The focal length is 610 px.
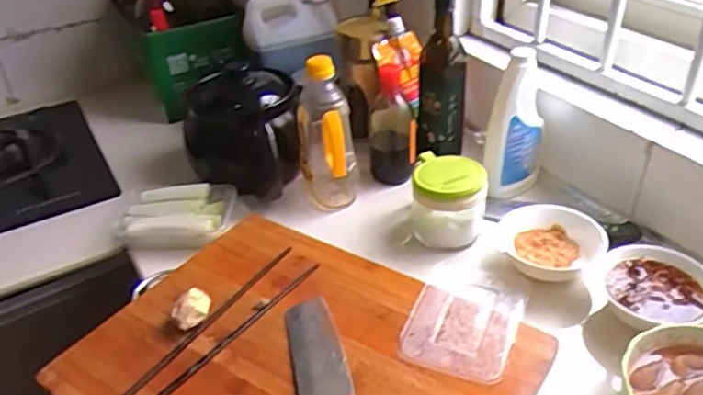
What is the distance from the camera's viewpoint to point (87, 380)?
2.094ft

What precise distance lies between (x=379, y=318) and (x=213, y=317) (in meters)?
0.192

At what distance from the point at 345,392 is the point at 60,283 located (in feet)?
1.822

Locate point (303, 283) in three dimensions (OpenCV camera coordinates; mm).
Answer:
(-59, 105, 746)

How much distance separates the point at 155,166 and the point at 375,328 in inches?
22.38

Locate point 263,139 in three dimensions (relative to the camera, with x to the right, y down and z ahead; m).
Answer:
(-0.131, -0.086, 0.905)

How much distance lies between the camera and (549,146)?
2.977 feet

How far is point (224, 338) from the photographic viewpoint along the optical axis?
0.674 meters

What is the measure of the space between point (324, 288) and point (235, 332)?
0.119 metres

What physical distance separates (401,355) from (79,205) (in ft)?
1.963

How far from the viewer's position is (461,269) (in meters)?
0.756

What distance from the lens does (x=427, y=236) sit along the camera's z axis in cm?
82.7

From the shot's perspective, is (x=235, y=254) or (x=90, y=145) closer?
(x=235, y=254)

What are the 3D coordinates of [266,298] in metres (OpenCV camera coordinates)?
(-0.101, 0.120, 0.724)

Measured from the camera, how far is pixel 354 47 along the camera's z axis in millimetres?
1029

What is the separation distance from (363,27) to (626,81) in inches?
16.81

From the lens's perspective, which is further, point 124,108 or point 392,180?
point 124,108

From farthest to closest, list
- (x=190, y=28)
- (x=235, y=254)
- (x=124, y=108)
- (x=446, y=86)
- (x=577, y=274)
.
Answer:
(x=124, y=108)
(x=190, y=28)
(x=446, y=86)
(x=235, y=254)
(x=577, y=274)

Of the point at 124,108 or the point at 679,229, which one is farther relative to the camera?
the point at 124,108

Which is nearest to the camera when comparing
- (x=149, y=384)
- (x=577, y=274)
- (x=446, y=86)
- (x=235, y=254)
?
(x=149, y=384)

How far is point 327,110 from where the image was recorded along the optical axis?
83.2cm

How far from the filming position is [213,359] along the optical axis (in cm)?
65.1

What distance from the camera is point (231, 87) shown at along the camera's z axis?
0.934 metres
